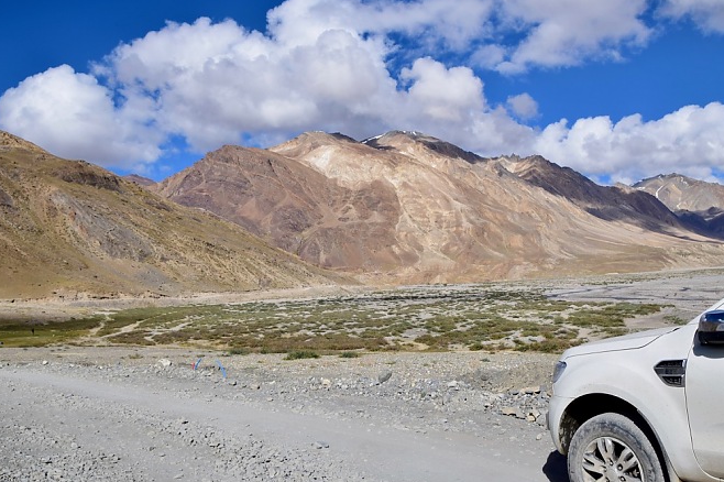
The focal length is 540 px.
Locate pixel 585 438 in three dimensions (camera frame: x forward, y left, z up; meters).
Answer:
(5.48, -2.31, -2.04)

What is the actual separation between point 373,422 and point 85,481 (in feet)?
15.7

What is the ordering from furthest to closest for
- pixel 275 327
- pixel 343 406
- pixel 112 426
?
pixel 275 327
pixel 343 406
pixel 112 426

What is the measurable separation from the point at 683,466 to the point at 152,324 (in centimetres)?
5523

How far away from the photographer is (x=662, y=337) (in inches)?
204

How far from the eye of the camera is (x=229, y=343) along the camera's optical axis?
1394 inches

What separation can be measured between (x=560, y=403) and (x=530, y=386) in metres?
6.93

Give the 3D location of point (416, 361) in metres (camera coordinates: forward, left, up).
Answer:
(22.44, -2.29, -5.10)

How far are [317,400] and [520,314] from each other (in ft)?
129

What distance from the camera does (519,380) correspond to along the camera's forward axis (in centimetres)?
1331

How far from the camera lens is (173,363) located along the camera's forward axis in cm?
2039

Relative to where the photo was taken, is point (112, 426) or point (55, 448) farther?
point (112, 426)

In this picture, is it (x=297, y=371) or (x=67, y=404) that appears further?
(x=297, y=371)

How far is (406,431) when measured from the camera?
8877 mm

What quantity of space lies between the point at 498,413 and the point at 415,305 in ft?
189

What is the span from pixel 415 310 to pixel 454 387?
150ft

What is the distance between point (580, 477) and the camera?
18.0ft

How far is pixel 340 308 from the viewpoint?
66.5 meters

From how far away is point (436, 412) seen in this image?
10205mm

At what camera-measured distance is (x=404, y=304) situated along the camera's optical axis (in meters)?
71.1

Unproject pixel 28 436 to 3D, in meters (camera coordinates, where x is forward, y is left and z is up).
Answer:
(8.23, 5.19, -3.05)

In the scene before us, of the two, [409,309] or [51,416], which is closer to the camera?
[51,416]

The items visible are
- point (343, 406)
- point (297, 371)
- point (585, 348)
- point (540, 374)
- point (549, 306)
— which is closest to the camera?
point (585, 348)
